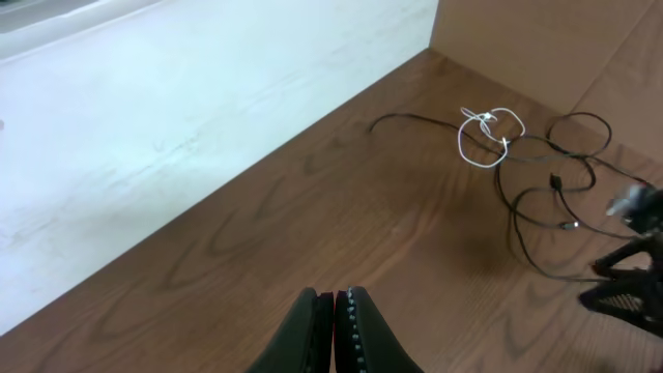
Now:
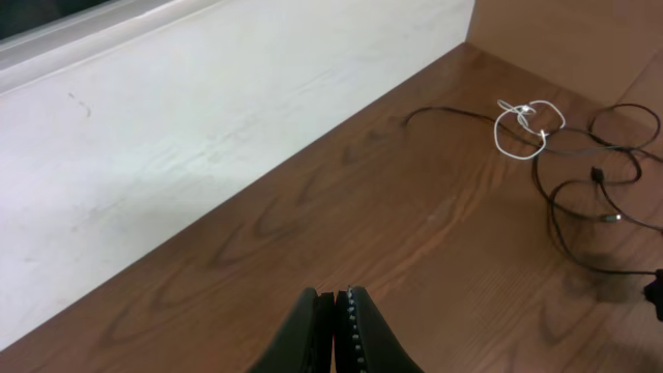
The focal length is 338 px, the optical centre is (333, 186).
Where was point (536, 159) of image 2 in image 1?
[498, 166]
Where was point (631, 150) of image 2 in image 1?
[586, 158]
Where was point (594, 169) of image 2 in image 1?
[552, 176]
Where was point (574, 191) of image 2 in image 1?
[534, 198]
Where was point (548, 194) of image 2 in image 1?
[510, 202]
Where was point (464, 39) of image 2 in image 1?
[428, 45]
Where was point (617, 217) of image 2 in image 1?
[575, 224]
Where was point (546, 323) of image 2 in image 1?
[511, 335]
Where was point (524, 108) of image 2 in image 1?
[486, 115]
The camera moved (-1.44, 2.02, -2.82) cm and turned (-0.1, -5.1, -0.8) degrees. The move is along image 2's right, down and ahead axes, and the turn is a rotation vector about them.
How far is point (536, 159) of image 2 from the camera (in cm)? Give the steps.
Same point in image 1: (498, 166)
Lens distortion: small
With the camera's turn undone = (498, 166) rotated by (0.1, 5.1, 0.8) degrees = (537, 167)
Shift in y = 167 - 159 = 8 px, too small to triangulate
Depth ≈ 70.8 cm
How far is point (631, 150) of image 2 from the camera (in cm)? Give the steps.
Same point in image 1: (586, 158)
Lens distortion: small
With the camera's turn undone = (586, 158) rotated by (0.1, 5.1, 0.8) degrees = (637, 159)
Shift in y = 159 - 150 = 9 px, too small to triangulate
Depth ≈ 70.7 cm
